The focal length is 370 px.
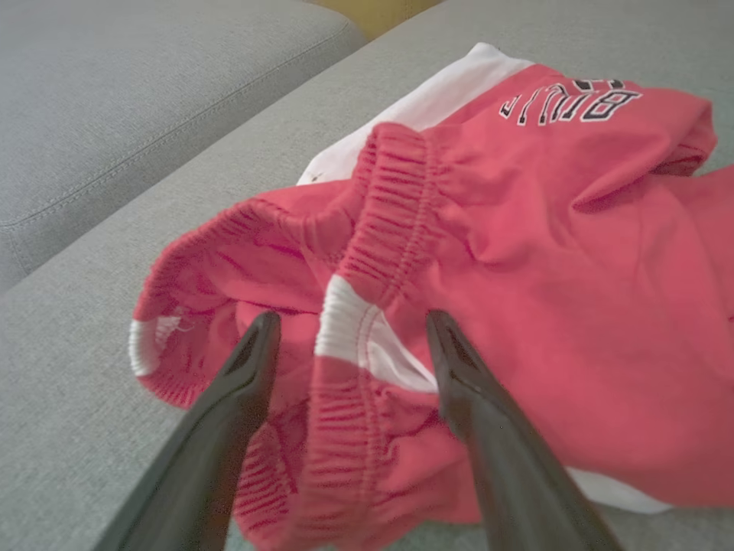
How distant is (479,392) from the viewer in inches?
2.99

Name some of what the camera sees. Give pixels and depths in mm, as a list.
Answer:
- elastic waistband (389, 200): 106 mm

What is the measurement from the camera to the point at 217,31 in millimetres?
476

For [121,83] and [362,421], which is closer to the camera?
[362,421]

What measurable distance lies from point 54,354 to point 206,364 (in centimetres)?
9.6

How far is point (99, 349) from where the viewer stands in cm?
15.7

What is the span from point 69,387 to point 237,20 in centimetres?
52.8

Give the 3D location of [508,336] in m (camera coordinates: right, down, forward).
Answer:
(0.039, 0.017, 0.105)

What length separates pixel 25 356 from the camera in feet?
0.535

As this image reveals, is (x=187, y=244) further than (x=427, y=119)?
No

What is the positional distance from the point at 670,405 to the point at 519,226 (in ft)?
0.193

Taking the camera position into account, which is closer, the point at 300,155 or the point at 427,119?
the point at 427,119

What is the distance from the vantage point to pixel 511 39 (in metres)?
0.324

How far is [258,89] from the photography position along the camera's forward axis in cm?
44.0

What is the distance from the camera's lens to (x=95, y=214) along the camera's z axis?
0.341 metres

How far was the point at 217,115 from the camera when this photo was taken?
412mm

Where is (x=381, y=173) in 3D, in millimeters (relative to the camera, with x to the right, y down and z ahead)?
(4, -29, 107)

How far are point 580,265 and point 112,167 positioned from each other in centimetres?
40.6
